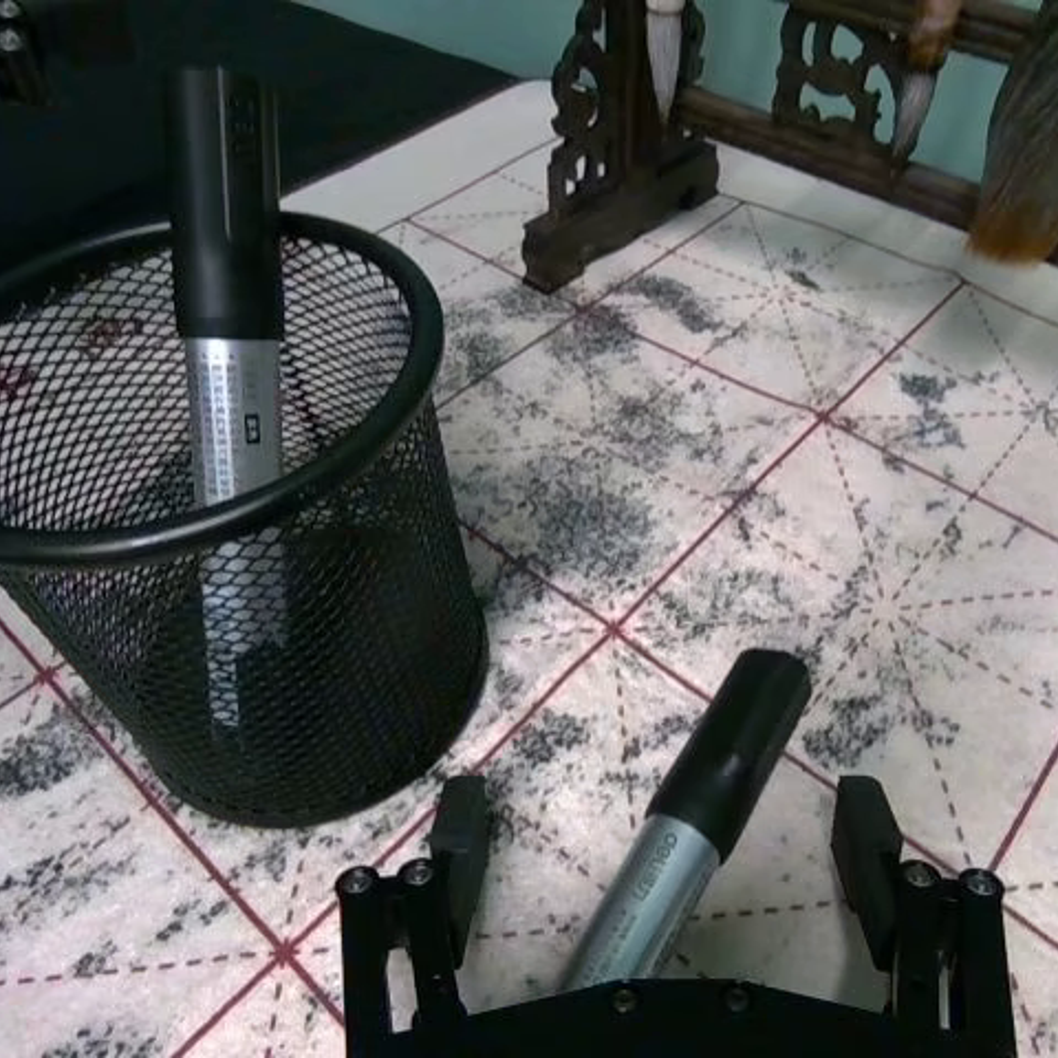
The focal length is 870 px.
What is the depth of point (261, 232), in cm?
15.8
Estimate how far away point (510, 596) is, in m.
0.230
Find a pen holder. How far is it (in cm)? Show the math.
Pixel: (56, 406)
Edges: (153, 227), (236, 821)
Apparent size = √((236 − 153)² + (821 − 227)²) = 600 px
True size ≈ 12.4 cm
Distance = focal length × true size ÷ apparent size = 870 × 12.4 ÷ 600 = 18.0 cm
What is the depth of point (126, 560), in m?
0.116
